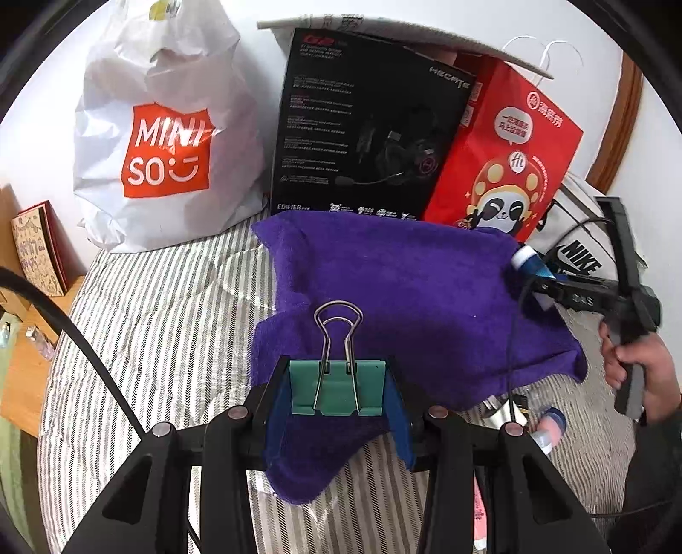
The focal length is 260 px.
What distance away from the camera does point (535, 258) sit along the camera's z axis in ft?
0.786

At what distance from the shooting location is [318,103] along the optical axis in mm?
211

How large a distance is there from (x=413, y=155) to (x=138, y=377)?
0.358 m

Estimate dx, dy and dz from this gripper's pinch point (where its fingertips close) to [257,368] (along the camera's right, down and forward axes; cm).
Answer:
(-4.5, 0.7, 1.1)

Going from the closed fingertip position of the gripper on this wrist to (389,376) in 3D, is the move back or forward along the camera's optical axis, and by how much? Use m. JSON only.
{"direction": "back", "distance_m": 0.031}

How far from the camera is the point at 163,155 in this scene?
0.152 m

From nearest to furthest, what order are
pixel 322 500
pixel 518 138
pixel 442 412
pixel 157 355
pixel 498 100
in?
pixel 442 412
pixel 322 500
pixel 157 355
pixel 498 100
pixel 518 138

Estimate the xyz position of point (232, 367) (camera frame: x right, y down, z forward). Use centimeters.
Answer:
(-7.9, 5.4, 18.2)

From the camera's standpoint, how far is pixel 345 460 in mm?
150

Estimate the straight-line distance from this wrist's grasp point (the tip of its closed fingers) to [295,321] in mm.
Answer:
50

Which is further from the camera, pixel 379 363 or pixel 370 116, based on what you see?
pixel 370 116

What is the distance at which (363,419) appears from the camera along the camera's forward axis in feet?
0.557

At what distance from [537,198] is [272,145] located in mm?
398

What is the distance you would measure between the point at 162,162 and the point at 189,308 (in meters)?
0.129

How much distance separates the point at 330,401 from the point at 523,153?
386 mm

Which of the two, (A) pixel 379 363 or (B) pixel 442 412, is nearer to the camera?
(B) pixel 442 412

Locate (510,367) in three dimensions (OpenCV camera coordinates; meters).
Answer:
(0.179, 0.075, 0.219)

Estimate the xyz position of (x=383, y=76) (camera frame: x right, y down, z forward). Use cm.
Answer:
(4.8, -22.2, 19.3)

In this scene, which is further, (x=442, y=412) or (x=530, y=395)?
(x=530, y=395)

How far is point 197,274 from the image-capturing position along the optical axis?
0.231 meters

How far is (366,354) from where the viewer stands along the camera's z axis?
205mm

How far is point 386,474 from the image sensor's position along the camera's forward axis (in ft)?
0.487

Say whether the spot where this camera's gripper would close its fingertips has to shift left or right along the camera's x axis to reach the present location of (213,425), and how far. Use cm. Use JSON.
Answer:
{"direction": "left", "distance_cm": 3.7}

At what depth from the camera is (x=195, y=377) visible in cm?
16.9

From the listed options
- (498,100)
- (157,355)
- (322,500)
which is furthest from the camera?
(498,100)

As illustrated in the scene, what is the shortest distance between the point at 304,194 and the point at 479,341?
0.834 feet

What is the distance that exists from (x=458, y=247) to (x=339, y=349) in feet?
0.742
